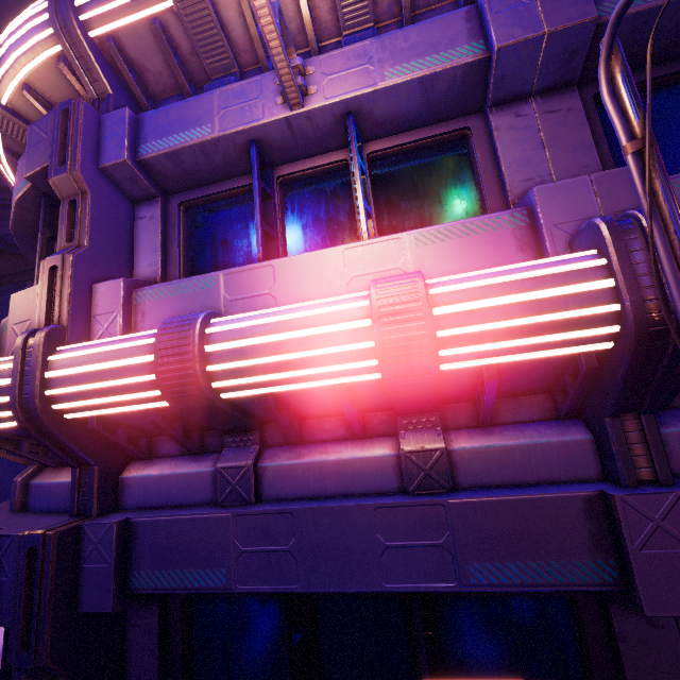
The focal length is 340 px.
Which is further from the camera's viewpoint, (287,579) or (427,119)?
(427,119)

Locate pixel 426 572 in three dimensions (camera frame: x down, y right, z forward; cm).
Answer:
(181, 68, 266)

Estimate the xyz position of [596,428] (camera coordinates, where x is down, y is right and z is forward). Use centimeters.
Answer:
(72, 208, 275)

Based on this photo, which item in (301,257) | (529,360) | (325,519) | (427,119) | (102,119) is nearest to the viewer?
(529,360)

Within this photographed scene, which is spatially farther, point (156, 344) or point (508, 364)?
point (156, 344)

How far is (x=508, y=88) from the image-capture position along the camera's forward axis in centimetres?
354

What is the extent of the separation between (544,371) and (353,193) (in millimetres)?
2785

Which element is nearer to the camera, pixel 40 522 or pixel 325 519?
pixel 325 519

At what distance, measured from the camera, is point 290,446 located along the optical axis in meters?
3.52

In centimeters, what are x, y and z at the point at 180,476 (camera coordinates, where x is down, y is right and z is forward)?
(143, -168, 357)

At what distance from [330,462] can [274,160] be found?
3.64 m

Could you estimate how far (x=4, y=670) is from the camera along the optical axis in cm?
336

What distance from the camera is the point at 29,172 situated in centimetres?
408

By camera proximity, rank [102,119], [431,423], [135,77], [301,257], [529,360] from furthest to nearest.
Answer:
[135,77], [102,119], [301,257], [431,423], [529,360]

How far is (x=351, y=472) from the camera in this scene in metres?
3.20

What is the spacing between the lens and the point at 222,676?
11.5 ft

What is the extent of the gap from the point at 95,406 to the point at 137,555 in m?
1.46

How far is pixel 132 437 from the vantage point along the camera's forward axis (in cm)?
395

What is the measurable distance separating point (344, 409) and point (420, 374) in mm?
763

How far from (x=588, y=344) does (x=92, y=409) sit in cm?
417

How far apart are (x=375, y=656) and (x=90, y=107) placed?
22.3ft

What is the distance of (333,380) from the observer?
273 centimetres

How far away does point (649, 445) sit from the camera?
250cm
